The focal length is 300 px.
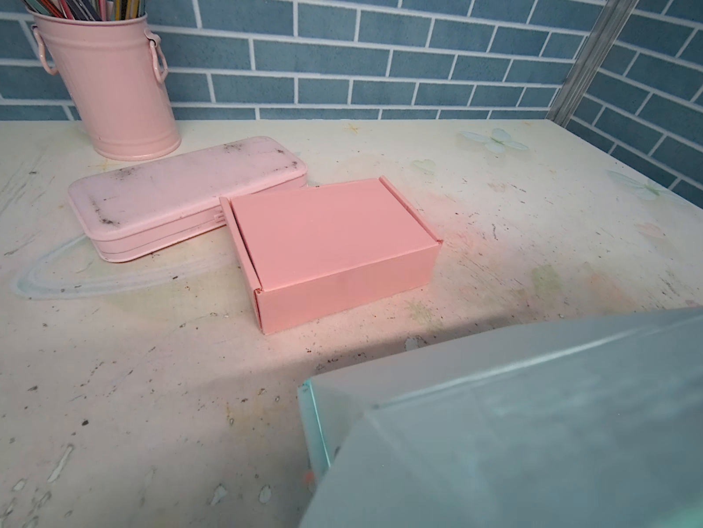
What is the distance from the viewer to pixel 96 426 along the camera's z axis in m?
0.160

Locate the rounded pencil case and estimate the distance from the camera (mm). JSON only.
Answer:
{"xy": [187, 197], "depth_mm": 263}

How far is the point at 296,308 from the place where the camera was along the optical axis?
20.8 centimetres

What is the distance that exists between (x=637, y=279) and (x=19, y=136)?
71.5cm

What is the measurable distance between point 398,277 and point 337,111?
0.404 metres

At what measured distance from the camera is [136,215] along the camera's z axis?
239 millimetres

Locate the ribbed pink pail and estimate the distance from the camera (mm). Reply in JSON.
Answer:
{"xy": [109, 86], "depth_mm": 306}

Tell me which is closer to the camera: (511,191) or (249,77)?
(511,191)

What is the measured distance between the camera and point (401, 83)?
0.550 m

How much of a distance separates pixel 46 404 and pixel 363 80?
0.548m

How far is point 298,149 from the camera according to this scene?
0.420 metres

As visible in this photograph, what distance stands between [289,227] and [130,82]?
0.241 meters

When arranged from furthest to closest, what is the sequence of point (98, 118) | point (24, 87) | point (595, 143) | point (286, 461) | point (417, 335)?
point (595, 143)
point (24, 87)
point (98, 118)
point (417, 335)
point (286, 461)

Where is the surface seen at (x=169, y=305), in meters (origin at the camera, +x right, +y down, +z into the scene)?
(-0.137, 0.029, 0.220)

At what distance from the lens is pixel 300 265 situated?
20.4 cm

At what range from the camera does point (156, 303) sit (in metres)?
0.220

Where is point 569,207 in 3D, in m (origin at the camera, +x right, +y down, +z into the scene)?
(0.293, -0.069, 0.404)

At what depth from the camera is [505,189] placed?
0.417 m
